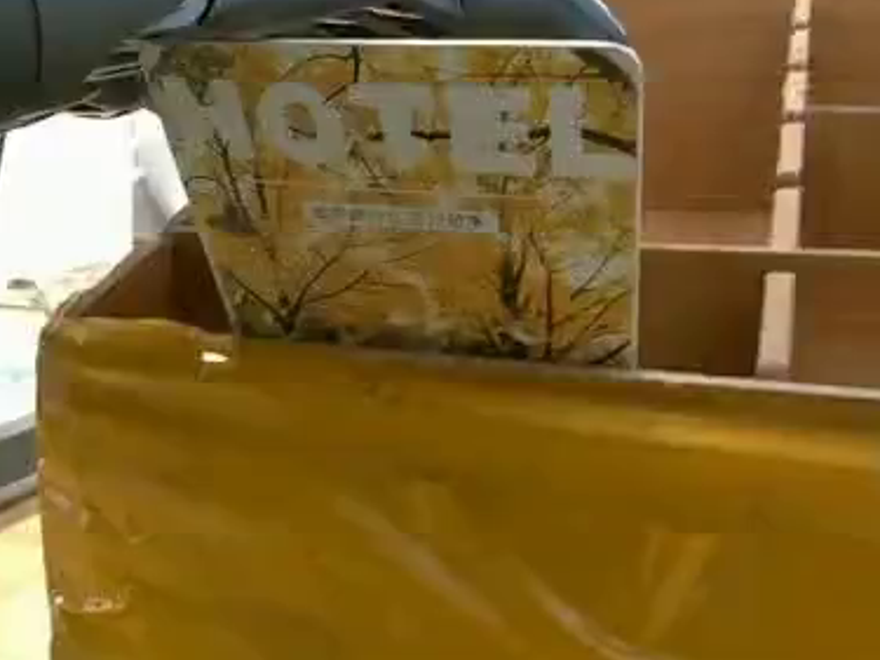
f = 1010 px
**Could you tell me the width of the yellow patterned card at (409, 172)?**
0.054 m

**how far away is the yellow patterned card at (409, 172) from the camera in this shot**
0.113 m

